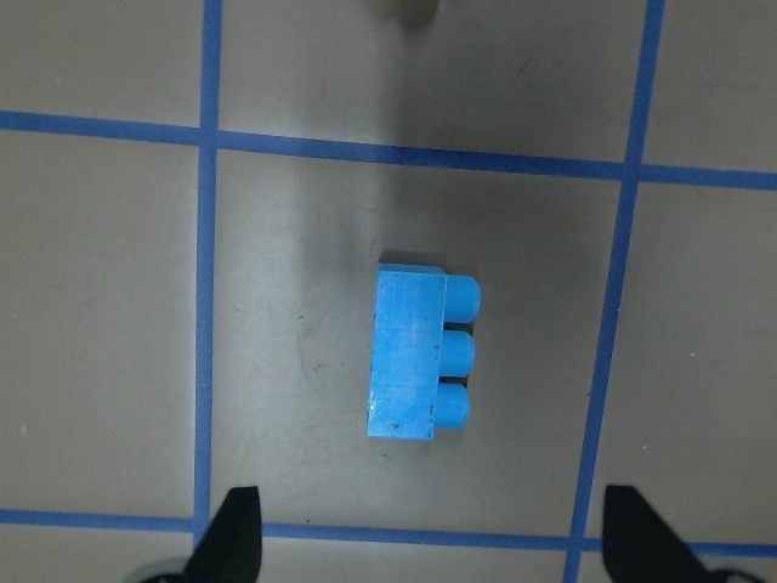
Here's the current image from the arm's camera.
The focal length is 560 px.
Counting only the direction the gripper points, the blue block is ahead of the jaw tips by 15.1 cm.
